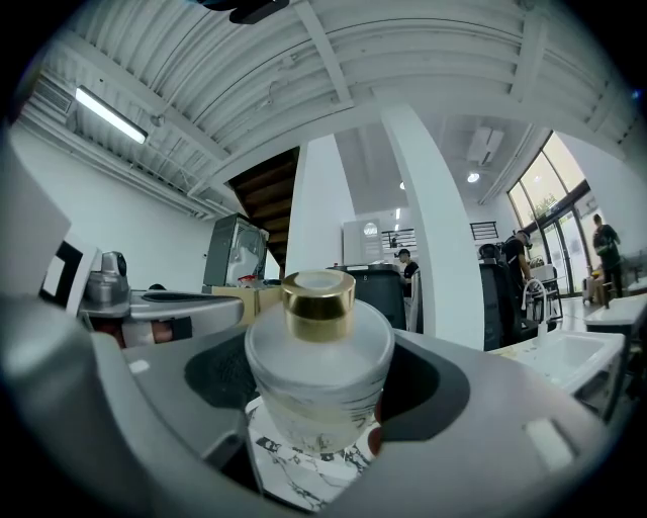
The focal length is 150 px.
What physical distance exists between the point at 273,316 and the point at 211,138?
95.80 inches

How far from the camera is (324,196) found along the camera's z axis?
1664 mm

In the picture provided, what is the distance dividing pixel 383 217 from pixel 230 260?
5.662 meters

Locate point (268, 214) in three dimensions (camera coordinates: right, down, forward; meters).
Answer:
(-0.875, -0.634, 2.361)

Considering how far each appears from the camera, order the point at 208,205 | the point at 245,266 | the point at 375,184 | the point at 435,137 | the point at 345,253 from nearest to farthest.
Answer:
the point at 245,266 < the point at 345,253 < the point at 208,205 < the point at 435,137 < the point at 375,184

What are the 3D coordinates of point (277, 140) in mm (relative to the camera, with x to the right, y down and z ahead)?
(-475, -1196, 1364)

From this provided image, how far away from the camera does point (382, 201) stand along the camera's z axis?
568.8 cm

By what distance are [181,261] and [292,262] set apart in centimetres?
284.3

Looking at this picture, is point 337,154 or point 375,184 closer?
point 337,154

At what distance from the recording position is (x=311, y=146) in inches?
57.64

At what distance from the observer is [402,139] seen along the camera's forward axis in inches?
28.51

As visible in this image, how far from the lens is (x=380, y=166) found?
449.9 cm

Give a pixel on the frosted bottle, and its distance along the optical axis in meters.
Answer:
(317, 380), 0.047 meters

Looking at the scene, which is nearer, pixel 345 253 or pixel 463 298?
pixel 463 298

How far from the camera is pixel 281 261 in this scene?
3213 mm

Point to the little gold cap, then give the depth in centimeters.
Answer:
(317, 300), 5.4 centimeters

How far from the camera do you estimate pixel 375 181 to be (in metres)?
5.031

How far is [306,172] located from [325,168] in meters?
0.625

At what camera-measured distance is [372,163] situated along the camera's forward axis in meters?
4.470
